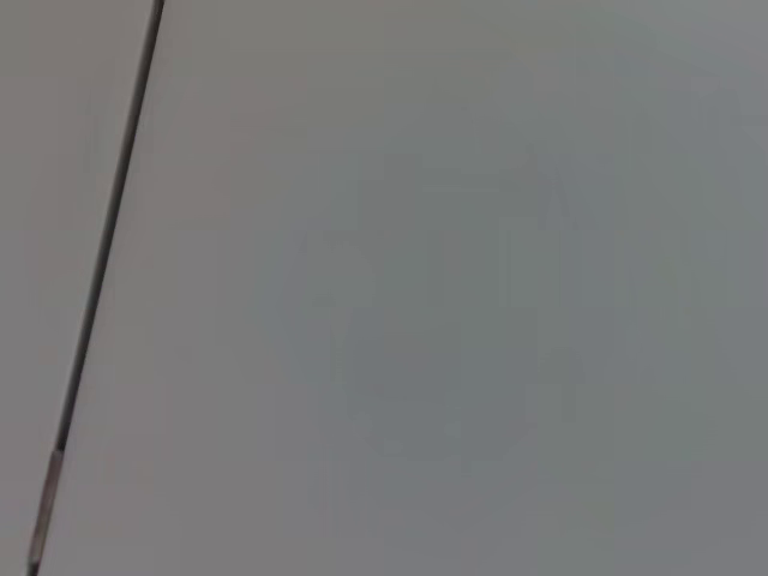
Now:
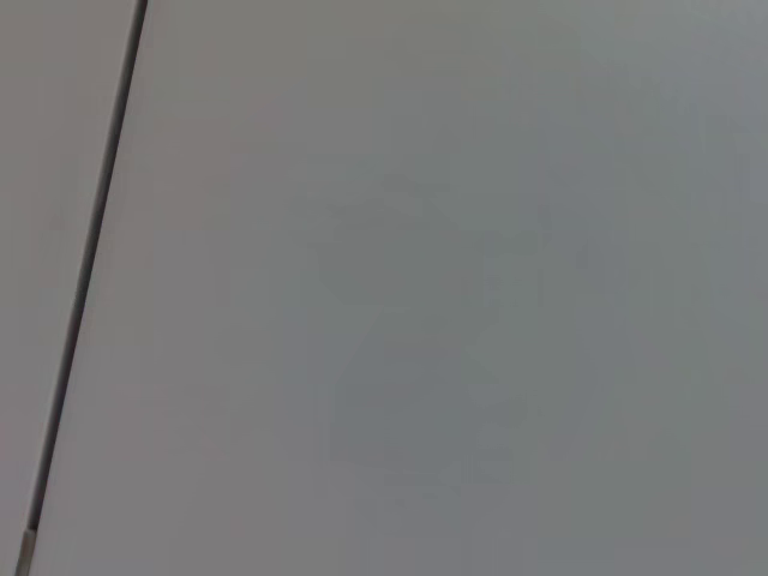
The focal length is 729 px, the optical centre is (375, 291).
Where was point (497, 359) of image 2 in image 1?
[515, 298]
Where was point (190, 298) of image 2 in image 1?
[215, 231]
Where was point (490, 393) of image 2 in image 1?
[506, 330]
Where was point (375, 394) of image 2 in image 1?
[393, 328]
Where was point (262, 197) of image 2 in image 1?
[287, 133]
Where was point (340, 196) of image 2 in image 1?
[364, 133]
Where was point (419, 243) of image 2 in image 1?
[441, 182]
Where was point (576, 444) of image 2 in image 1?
[589, 382]
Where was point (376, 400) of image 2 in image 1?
[394, 334]
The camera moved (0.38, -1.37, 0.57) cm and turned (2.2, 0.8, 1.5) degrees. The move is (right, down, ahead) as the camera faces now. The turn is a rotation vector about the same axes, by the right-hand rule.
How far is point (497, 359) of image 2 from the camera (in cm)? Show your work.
Match in image 1: (515, 298)
Lens distortion: small
Without the rotation = (515, 298) rotated by (-2.2, -0.8, -1.5) degrees = (505, 322)
Shift in y = 322 - 359 = -37 px
Pixels from centre = 322 - 291 = 31 px
Depth = (focal length * move down - pixels from centre * move ahead) / shift = (729 * (-1.37) - 31 * 0.57) / (-37) = (-998.73 - 17.67) / (-37) = -1016.4 / (-37) = 27.5 cm
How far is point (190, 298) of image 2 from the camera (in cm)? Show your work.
Match in image 1: (215, 231)
Lens distortion: small
Without the rotation = (215, 231) rotated by (-2.2, -0.8, -1.5) degrees = (204, 263)
Shift in y = 263 - 298 = -35 px
Pixels from centre = 263 - 291 = -28 px
Depth = (focal length * move down - pixels from centre * move ahead) / shift = (729 * (-1.37) - (-28) * 0.57) / (-35) = (-998.73 - (-15.96)) / (-35) = -982.77 / (-35) = 28.1 cm
